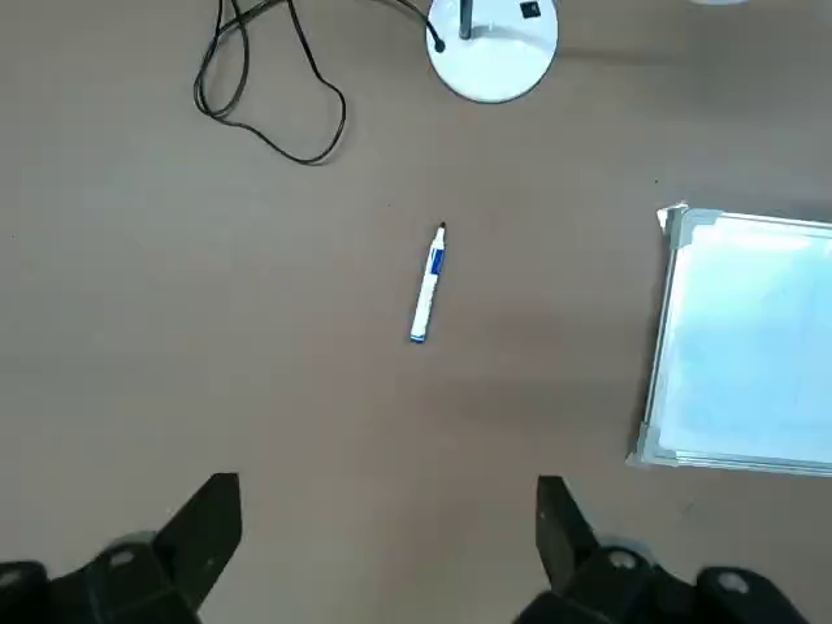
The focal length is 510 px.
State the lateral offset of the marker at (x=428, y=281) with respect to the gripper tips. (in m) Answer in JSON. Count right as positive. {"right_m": 0.012}
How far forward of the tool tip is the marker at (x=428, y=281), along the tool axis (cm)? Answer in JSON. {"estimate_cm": 40.7}
